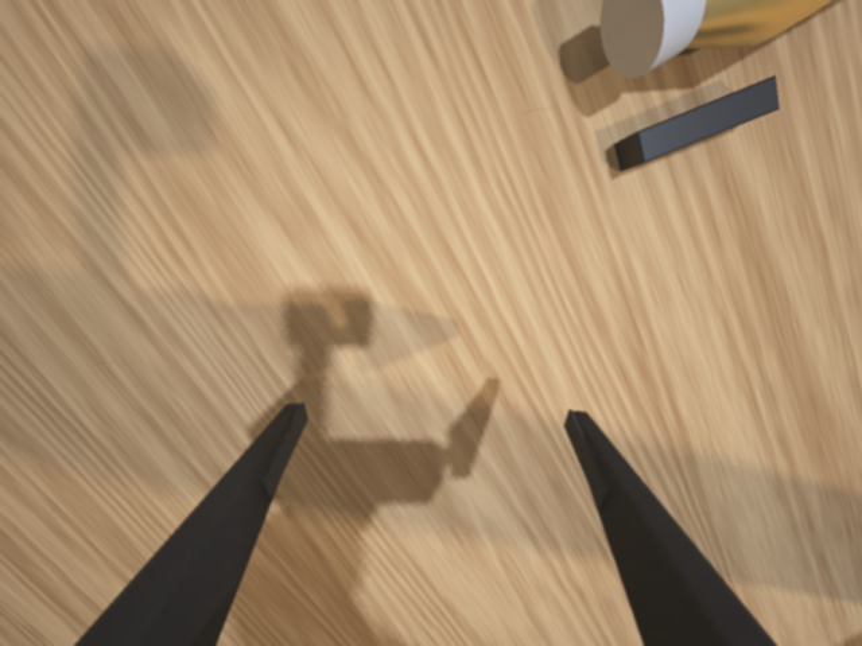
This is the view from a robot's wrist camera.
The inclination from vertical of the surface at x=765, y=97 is 90°.
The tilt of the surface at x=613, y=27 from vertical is 0°.
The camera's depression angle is 76°.
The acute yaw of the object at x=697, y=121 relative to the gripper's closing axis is 22°.
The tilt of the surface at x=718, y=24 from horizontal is 70°.
